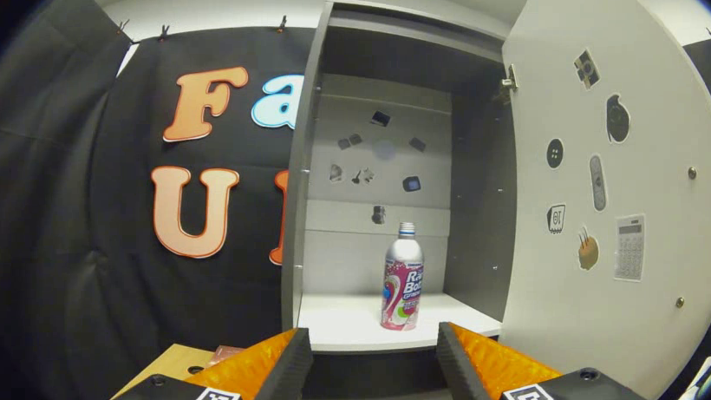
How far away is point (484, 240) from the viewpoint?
0.493 m

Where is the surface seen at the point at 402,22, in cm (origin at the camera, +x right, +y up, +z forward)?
(8.5, 38.8, 42.7)

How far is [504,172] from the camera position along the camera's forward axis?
451 millimetres

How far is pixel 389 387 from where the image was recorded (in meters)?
0.445

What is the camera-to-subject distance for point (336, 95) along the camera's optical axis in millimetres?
654

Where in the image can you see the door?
(623, 174)

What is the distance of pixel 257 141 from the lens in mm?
777

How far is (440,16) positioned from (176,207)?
2.907 feet

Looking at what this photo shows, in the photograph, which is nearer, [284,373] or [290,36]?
[284,373]

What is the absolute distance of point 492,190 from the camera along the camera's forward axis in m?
0.484

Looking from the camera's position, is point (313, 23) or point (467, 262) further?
point (313, 23)

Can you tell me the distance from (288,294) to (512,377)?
0.289 meters

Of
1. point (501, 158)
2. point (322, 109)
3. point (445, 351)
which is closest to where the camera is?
point (445, 351)

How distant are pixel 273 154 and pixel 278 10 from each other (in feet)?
2.540

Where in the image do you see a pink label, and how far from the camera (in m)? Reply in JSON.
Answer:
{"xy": [402, 278], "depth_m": 0.416}

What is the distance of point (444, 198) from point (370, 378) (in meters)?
0.516

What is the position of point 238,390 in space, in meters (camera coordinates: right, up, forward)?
(-0.047, -0.083, 0.076)

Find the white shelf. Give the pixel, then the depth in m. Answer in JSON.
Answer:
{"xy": [346, 326], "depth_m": 0.418}

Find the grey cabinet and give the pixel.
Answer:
(307, 174)

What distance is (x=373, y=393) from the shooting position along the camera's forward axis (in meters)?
0.424

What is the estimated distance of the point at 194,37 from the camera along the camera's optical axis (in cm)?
79.5
